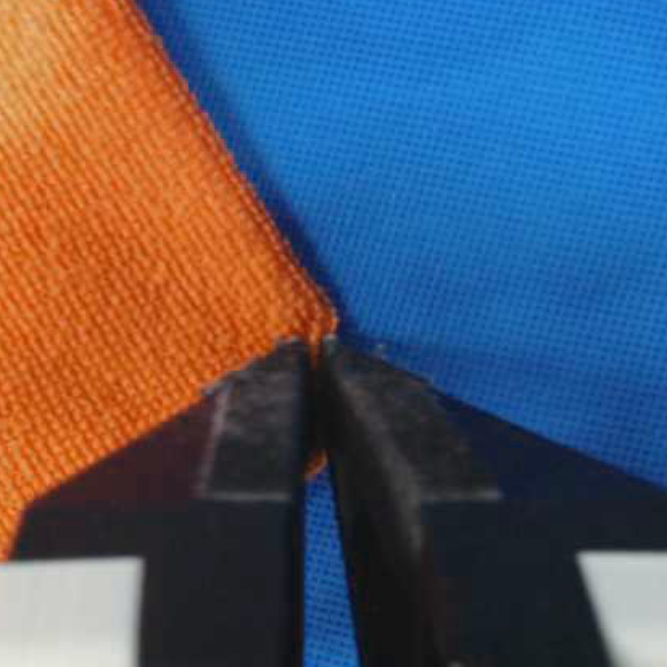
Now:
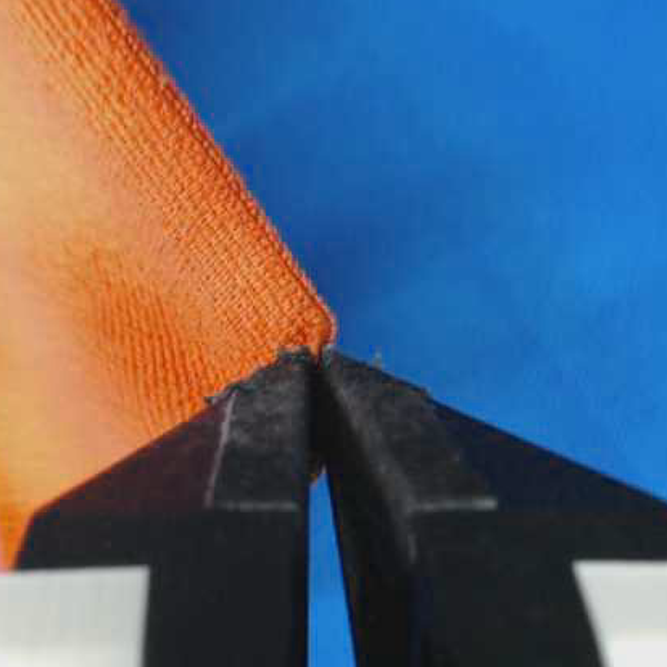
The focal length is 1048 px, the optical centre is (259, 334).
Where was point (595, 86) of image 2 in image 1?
out of view
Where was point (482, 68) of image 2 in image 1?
out of view
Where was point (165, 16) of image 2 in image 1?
out of view
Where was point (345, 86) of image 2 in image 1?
out of view
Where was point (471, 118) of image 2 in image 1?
out of view
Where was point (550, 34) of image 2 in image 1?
out of view
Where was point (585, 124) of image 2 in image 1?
out of view
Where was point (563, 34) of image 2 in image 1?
out of view
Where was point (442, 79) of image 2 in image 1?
out of view
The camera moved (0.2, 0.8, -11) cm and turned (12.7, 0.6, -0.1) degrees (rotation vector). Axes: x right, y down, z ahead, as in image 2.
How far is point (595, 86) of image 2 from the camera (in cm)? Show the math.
Match in image 1: out of view, so can't triangulate
Depth by eye ≈ 29.5 cm
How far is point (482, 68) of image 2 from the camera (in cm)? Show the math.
Match in image 1: out of view, so can't triangulate
Depth by eye ≈ 30.1 cm
